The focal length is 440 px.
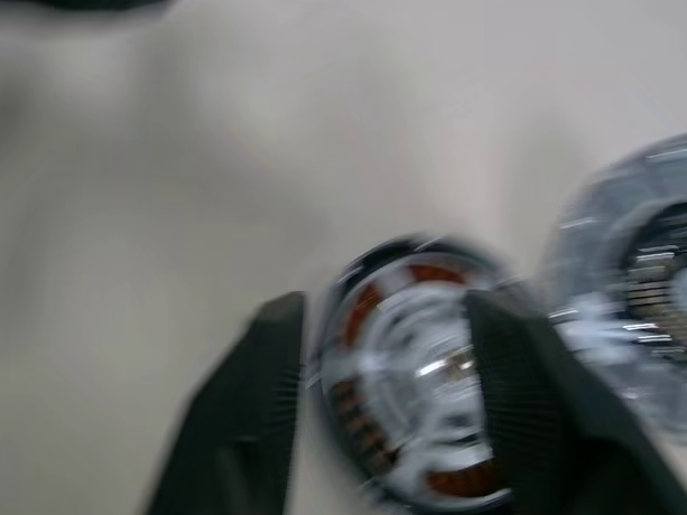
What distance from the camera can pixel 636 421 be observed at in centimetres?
6.3

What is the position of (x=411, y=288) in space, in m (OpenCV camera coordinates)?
(0.024, 0.011, 0.153)

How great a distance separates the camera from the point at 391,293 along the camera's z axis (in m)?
0.15

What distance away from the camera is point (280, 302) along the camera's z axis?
9.3 cm

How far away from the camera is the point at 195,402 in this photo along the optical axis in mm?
68

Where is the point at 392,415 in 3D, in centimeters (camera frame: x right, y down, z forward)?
(1.5, 4.8, 13.5)

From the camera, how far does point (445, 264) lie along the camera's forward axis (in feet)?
0.51

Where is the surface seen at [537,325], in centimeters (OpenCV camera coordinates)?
(3.3, 1.2, 7.5)

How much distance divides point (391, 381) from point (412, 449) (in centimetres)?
2.1

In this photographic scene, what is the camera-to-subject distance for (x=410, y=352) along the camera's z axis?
0.475 ft

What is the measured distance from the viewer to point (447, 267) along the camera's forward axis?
0.511 ft

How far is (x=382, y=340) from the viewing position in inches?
5.67

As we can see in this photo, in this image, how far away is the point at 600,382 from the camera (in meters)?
0.07
